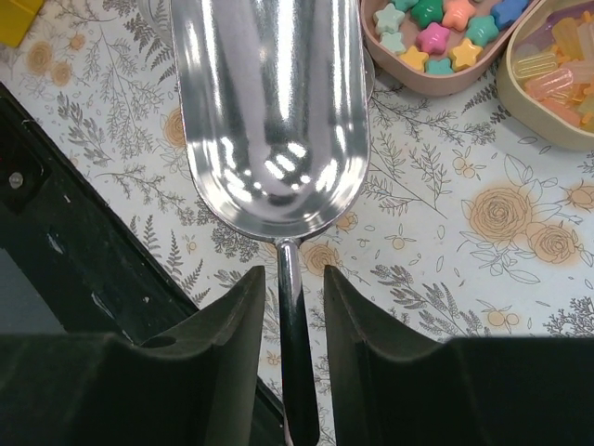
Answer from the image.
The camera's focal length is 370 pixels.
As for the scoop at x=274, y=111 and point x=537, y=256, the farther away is point x=537, y=256.
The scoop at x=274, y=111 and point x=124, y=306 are 31.3 centimetres apart.
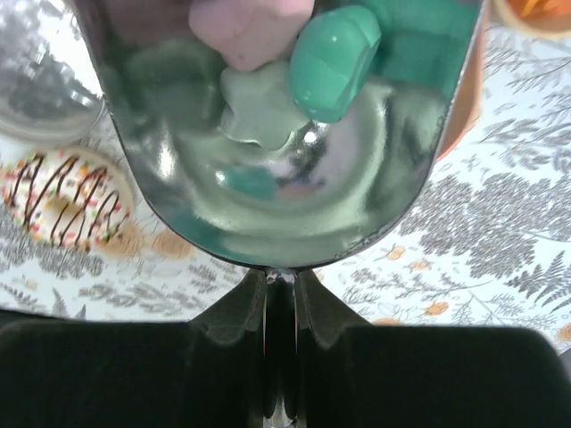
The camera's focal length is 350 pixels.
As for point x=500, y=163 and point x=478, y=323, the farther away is point x=478, y=323.
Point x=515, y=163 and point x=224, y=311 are 24.0 centimetres apart.
